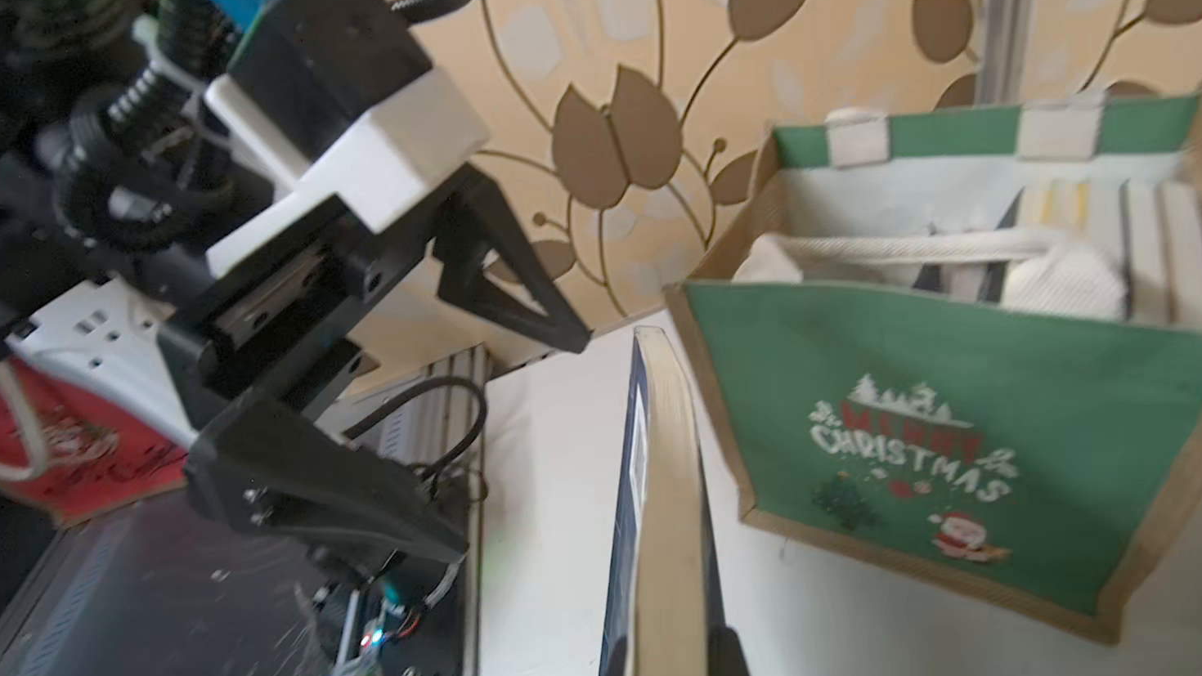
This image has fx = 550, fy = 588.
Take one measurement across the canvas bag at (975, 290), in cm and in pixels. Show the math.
Real size ≈ 30.4 cm
Edges: (965, 109), (994, 601)
Size in pixels = sqrt((994 - 965)^2 + (601 - 109)^2) = 493 px
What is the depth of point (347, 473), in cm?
18.1
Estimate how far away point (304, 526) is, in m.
0.182
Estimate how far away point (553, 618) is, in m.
0.456
